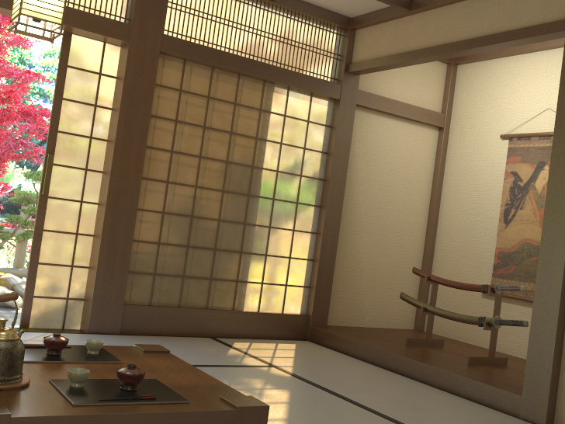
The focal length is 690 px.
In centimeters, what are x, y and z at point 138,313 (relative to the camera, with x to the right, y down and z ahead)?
(-113, 80, 543)

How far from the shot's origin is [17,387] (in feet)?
7.33

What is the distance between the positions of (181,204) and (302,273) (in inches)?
53.7

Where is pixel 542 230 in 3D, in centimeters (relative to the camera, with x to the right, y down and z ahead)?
(164, 11, 435)

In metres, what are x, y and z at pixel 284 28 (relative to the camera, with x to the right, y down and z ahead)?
(0.02, -1.63, 6.07)

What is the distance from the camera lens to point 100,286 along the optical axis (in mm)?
5202

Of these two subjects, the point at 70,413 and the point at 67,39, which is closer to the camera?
the point at 70,413

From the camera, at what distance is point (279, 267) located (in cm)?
617

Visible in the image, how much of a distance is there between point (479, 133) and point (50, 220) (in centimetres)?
410

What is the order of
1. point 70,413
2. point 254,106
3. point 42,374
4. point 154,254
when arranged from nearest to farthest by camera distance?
1. point 70,413
2. point 42,374
3. point 154,254
4. point 254,106

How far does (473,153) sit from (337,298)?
1.97m

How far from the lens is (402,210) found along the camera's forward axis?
22.7 ft

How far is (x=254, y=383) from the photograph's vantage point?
4.28m

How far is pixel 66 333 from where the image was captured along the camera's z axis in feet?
16.5

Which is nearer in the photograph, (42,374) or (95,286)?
(42,374)

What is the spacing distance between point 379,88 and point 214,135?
1.84m

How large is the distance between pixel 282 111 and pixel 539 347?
2980mm

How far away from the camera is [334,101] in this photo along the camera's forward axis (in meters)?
6.40

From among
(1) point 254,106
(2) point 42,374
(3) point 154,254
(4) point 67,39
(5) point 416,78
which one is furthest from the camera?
(5) point 416,78

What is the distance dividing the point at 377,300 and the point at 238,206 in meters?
1.82

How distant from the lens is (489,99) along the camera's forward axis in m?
6.71

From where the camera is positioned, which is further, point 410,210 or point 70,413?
point 410,210

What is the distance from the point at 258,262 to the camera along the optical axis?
6054 millimetres
